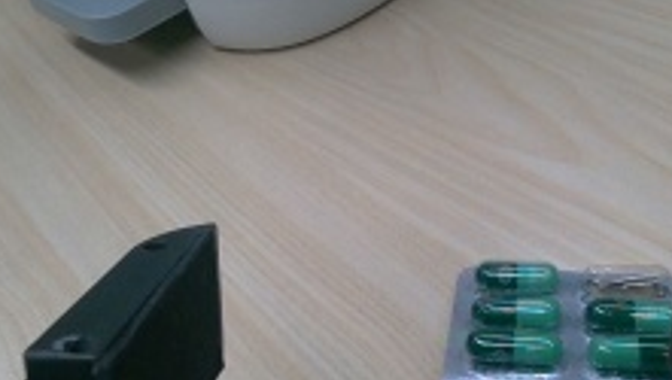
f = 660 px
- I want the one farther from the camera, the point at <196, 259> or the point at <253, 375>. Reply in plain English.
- The point at <253, 375> is the more distant one.
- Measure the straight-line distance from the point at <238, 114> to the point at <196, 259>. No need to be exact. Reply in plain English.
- Close to 16 cm.
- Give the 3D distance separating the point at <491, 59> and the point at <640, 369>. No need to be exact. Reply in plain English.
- I get 13 cm.
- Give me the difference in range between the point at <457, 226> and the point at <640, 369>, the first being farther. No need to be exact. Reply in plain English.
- About 5 cm.
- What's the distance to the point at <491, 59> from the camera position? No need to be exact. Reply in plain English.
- About 23 cm.
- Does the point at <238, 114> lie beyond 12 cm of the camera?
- yes
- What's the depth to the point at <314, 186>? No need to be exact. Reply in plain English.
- I'd estimate 21 cm.
